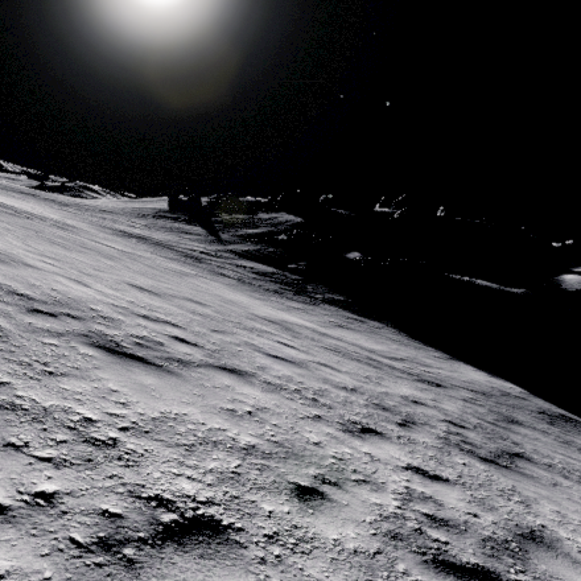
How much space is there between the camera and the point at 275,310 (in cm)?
1727

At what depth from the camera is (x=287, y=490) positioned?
3545 mm

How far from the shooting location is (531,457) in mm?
8808

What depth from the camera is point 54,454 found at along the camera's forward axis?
2.64 metres

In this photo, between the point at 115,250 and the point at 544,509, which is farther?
the point at 115,250

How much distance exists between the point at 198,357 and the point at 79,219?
968 inches

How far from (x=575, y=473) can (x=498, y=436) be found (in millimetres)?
1360

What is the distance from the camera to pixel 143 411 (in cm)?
386

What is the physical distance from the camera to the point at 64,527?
210 cm

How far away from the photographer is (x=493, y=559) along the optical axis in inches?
153

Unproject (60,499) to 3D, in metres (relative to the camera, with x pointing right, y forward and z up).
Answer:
(-1.29, 2.28, -1.16)

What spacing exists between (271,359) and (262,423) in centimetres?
368

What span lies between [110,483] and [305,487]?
175cm

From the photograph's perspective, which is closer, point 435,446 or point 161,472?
point 161,472

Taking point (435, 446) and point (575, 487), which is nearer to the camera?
point (435, 446)

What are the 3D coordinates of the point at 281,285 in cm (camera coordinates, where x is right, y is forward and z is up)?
(-61, 2513, 27)

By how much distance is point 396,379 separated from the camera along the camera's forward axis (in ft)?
40.1

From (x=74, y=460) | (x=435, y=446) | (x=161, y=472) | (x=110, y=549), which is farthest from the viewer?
(x=435, y=446)

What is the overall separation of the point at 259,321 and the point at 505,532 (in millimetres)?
9248

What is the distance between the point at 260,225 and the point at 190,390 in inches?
1564

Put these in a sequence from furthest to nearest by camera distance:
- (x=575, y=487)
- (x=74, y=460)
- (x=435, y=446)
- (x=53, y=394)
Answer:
(x=575, y=487) > (x=435, y=446) > (x=53, y=394) > (x=74, y=460)

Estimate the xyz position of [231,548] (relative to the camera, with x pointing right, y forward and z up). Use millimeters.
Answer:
(-360, 2539, -1525)

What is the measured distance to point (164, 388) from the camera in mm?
4623
